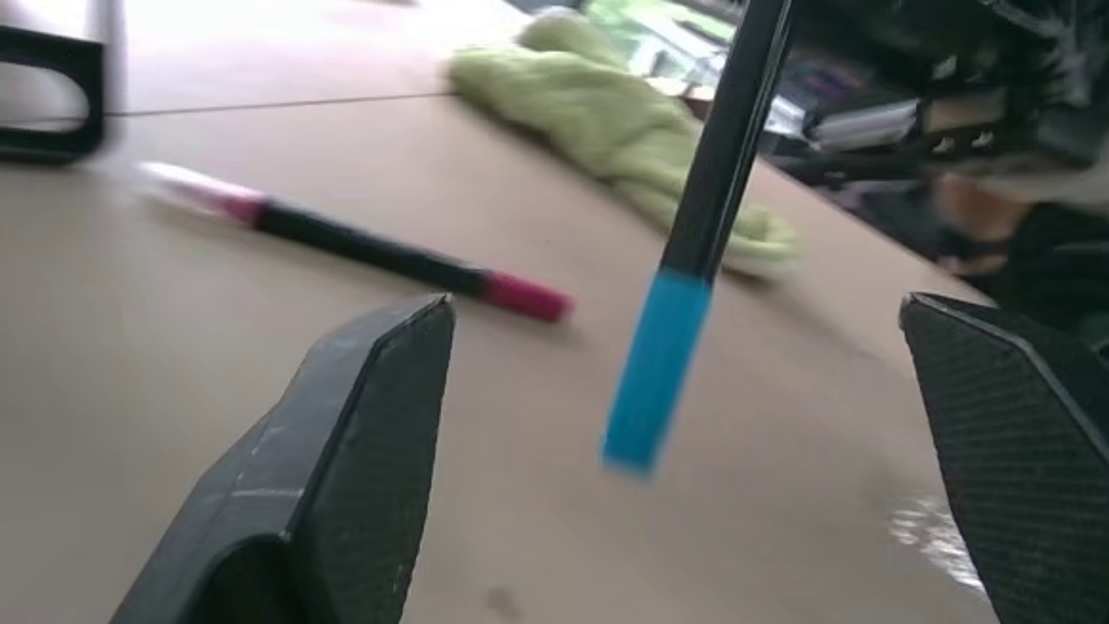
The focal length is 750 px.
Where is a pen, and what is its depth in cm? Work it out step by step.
Pixel: (239, 205)
Edges: (141, 172), (565, 313)
Apparent span = √((565 - 141)² + (313 - 172)²) = 447 px
Physical span ≈ 14.5 cm
Depth = focal length · physical span / apparent span = 750 · 14.5 / 447 = 24.3 cm
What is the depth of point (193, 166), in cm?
24.9
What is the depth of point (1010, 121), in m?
0.166
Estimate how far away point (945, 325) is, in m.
0.092
